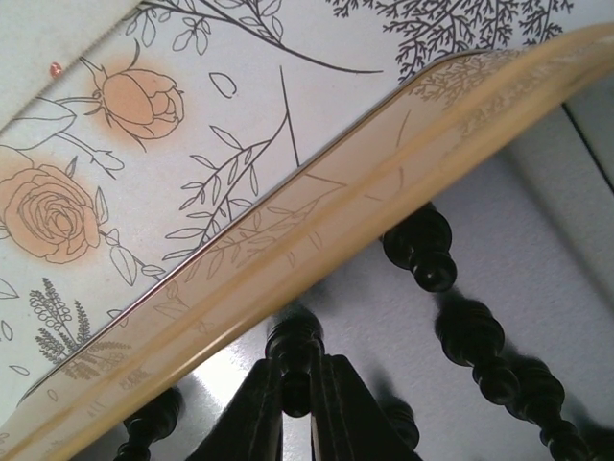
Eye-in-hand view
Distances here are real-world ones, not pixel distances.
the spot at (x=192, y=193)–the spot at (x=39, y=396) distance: 7 centimetres
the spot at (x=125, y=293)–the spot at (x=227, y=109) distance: 6 centimetres
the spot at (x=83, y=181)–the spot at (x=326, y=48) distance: 7 centimetres
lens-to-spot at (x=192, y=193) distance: 10 centimetres
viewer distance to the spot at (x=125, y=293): 11 centimetres
